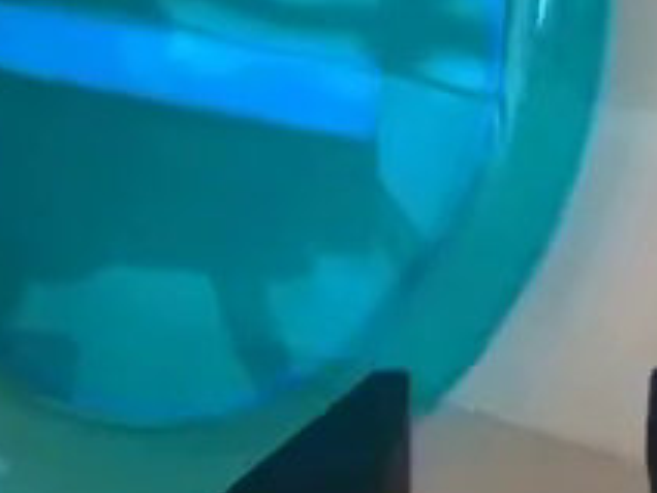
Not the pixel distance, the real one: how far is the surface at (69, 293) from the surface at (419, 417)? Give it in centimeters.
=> 6.5 cm
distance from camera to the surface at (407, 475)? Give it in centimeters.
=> 9.3 cm
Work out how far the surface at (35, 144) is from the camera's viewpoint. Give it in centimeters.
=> 17.7 cm
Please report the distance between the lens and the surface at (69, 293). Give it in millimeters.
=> 173 mm
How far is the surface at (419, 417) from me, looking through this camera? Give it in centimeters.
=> 14.7 cm
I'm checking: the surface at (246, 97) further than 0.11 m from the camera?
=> yes
